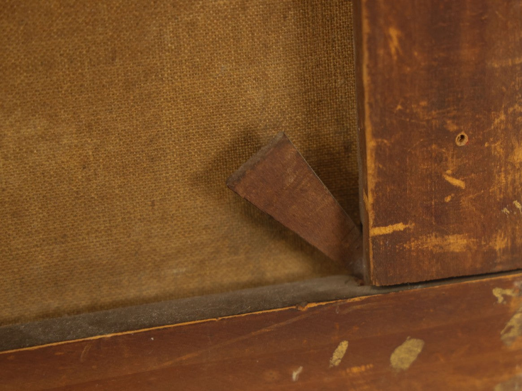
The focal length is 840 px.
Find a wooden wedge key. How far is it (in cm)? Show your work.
Location: (298, 201)
Edges: (252, 156), (361, 261)
Apparent size = √((361 − 252)² + (261 − 156)²) = 151 px
Real size ≈ 3.4 cm
Depth = focal length × real size / apparent size = 840 × 3.4 / 151 = 18.9 cm
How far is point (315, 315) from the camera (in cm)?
18.9
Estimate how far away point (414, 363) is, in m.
0.20
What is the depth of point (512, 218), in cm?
18.8
